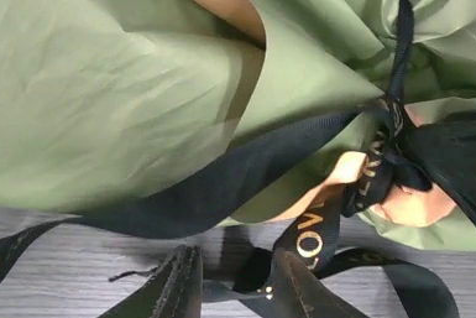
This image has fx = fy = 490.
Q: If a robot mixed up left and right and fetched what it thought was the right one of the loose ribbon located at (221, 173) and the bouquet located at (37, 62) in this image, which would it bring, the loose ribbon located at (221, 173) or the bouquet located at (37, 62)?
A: the bouquet
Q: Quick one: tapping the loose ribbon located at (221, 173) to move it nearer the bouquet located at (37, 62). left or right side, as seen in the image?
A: right
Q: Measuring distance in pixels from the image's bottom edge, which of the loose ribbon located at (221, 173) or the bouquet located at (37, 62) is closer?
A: the loose ribbon
